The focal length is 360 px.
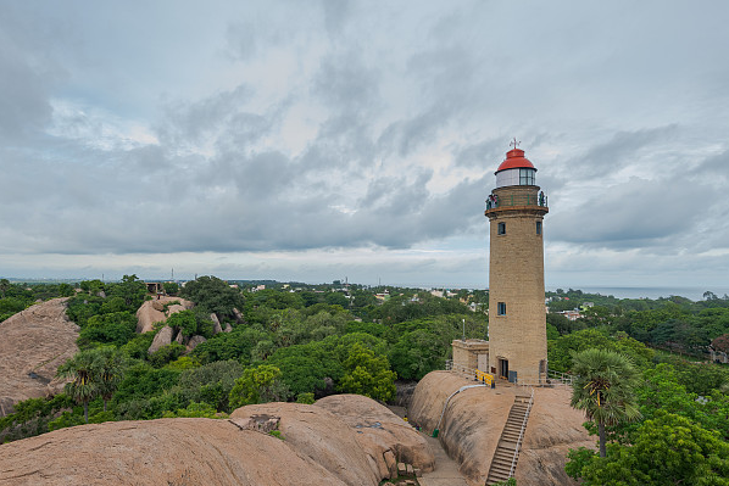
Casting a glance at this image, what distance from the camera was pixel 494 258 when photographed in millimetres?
26467

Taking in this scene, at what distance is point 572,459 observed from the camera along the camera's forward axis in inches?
632

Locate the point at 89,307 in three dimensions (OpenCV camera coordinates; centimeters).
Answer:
(-4191, 1014, 5123)

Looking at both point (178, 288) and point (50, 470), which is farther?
point (178, 288)

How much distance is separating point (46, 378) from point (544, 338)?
46499 mm

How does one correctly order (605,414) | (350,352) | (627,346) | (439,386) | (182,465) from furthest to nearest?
(627,346) > (350,352) > (439,386) > (605,414) > (182,465)

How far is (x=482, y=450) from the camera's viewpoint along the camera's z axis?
19211mm

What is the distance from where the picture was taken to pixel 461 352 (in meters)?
28.5

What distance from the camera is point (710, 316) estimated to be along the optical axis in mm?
80612

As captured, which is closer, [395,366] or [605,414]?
[605,414]

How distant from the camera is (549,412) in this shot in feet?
68.5

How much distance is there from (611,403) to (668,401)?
332 cm

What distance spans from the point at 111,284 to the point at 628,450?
85.2m

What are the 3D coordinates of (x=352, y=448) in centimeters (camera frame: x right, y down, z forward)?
(-65, 1018, 1703)

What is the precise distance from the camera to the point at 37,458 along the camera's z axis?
22.5 ft

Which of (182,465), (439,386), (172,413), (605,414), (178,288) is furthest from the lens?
(178,288)

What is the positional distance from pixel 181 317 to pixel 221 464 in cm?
4287

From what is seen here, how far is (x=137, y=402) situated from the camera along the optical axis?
22.2 meters

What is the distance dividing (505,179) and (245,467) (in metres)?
23.9

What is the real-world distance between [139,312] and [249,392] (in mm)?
38527

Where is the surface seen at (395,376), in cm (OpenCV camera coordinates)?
(269, 1275, 3330)

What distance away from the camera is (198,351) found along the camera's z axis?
3921 cm

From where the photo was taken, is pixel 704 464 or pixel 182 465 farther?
pixel 704 464
